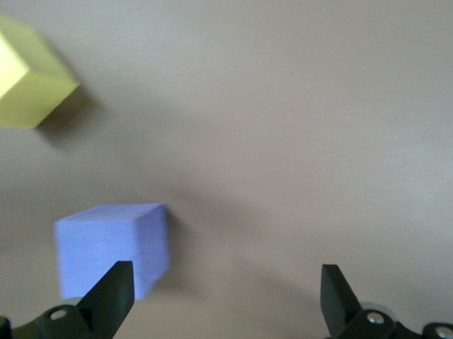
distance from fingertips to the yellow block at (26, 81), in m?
Something like 0.205 m.
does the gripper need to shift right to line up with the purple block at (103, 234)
no
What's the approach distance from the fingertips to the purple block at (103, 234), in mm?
About 60 mm.
